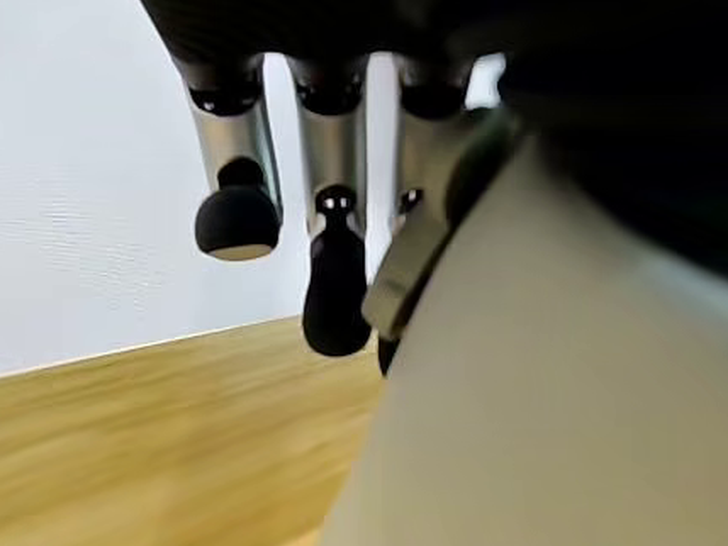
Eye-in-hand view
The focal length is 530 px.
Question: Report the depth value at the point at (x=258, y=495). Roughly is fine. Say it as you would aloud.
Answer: thirteen centimetres

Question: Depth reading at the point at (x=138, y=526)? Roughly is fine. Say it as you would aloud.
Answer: twelve centimetres

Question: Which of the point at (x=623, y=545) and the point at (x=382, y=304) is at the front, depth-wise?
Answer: the point at (x=623, y=545)

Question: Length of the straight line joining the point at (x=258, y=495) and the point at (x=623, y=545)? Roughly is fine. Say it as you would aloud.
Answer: ten centimetres

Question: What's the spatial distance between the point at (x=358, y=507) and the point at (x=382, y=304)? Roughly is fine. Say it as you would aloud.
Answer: four centimetres

